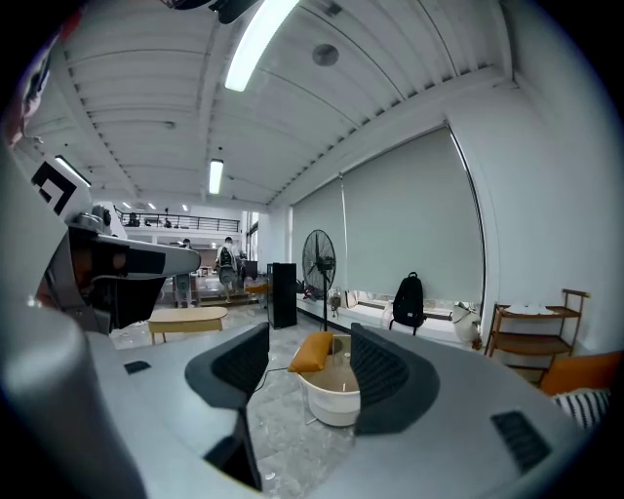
Input: hey which is further back, the point at <355, 196> or the point at <199, 324>
Output: The point at <355, 196>.
Input: How do the point at <325, 358> and the point at <209, 214> compare, which is closer to the camera?
Output: The point at <325, 358>.
Input: Does the point at <398, 183> appear closer to the camera than the point at <312, 193> in this picture? Answer yes or no.
Output: Yes.
Input: Quick one: depth of the point at <340, 322>?
Output: 1.93 m.
Input: In the actual world, the point at <312, 193> is how far from the point at <398, 183>?
Output: 1.75 m.
